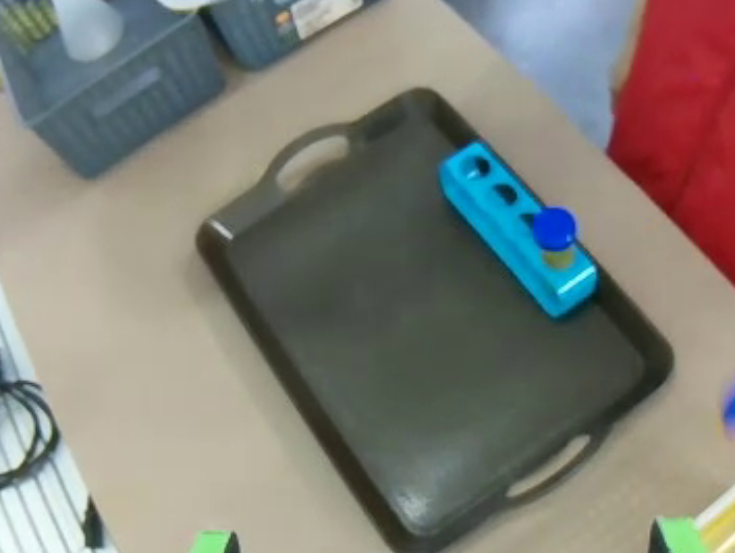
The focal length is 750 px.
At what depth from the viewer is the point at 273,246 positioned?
0.738 meters

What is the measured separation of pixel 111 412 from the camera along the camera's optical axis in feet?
2.301

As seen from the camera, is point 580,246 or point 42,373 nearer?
point 580,246

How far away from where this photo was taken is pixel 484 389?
2.079 feet

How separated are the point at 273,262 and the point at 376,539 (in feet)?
0.923

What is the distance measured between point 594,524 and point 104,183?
62.8 cm

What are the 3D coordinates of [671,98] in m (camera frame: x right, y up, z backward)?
(0.278, 0.168, -0.649)

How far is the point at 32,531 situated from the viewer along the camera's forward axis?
0.805m

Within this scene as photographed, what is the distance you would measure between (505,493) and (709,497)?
0.562 feet

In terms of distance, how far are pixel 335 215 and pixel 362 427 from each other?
0.215 m

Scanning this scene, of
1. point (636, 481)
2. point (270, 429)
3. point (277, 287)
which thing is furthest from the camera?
point (277, 287)

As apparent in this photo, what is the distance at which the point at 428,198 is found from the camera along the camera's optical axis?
2.386 ft

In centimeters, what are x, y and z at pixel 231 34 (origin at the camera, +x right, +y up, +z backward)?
(-15.0, 26.3, -78.9)

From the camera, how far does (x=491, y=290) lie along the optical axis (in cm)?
67.2

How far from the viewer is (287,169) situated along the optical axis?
30.60 inches

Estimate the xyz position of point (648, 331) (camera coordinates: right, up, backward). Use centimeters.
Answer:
(23.5, -4.5, -60.2)

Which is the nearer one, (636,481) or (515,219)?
(636,481)

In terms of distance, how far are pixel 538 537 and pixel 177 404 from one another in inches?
13.77

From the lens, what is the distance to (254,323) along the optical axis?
684 mm

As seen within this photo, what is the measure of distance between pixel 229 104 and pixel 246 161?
8.8cm

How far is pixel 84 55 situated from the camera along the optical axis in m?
0.901

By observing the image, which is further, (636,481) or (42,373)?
(42,373)

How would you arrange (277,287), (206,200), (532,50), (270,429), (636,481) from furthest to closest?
(532,50)
(206,200)
(277,287)
(270,429)
(636,481)
